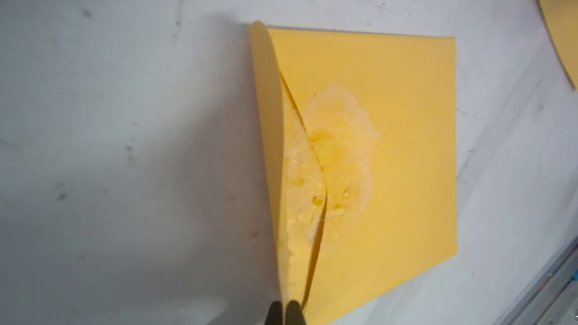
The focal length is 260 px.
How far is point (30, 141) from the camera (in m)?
0.067
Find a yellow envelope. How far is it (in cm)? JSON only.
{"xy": [357, 95], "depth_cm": 10.5}
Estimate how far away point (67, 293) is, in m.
0.076
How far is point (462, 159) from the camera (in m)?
0.145
